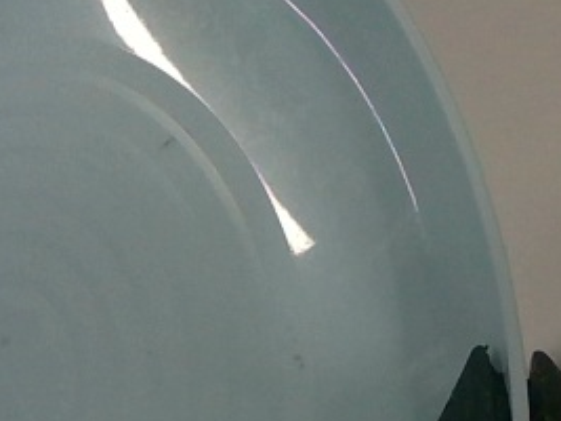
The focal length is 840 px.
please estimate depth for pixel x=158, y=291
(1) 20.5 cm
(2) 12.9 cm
(2) 12.9 cm
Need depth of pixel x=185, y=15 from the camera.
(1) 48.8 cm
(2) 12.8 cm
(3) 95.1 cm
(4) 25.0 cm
(2) 12.8 cm
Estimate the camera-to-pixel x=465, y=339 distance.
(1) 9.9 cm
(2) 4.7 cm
(1) 9.9 cm
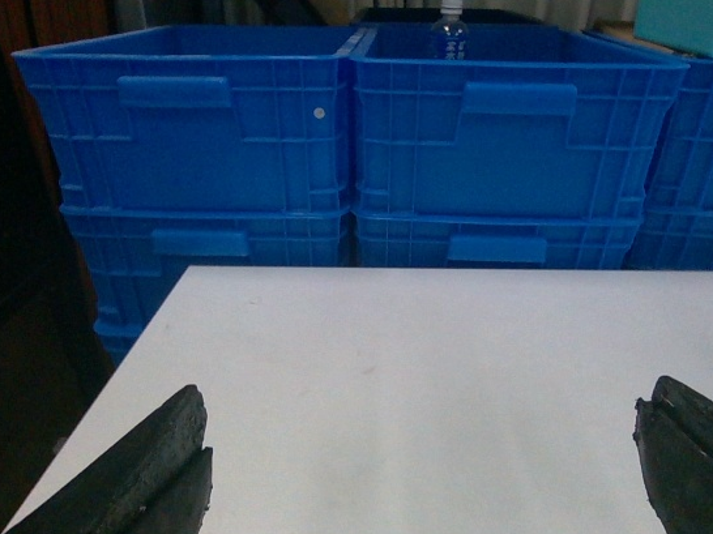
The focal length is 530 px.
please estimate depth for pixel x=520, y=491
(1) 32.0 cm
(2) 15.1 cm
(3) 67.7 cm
(1) 32.0 cm
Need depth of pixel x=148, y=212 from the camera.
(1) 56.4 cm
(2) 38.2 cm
(1) 56.4 cm
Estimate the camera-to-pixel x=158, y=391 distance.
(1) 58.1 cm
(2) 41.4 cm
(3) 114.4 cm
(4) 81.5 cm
(2) 41.4 cm
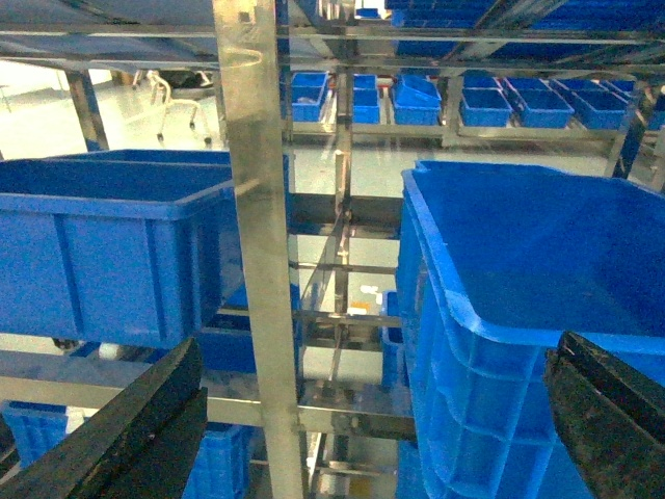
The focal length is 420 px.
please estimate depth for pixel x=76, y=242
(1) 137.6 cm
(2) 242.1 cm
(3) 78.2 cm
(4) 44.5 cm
(4) 44.5 cm
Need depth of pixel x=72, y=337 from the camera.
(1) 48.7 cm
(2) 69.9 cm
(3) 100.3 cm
(1) 48.7 cm
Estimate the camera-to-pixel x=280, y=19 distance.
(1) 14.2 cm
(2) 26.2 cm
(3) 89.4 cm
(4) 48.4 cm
(2) 26.2 cm
